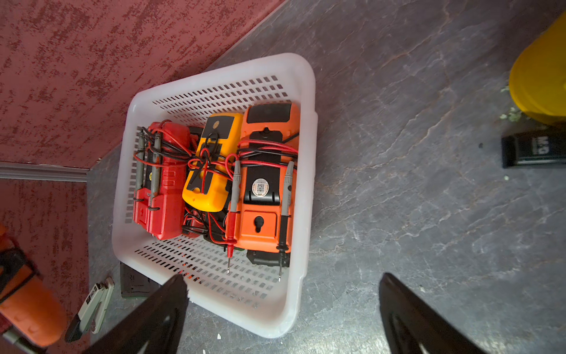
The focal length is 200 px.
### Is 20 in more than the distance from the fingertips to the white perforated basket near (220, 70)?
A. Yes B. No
A.

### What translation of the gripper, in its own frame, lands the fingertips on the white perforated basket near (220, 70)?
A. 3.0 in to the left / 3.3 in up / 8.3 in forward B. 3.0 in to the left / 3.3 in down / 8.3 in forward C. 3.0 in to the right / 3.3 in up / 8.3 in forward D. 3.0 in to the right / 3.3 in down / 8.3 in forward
A.

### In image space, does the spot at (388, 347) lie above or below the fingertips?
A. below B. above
A.

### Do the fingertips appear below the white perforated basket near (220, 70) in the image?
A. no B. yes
B.

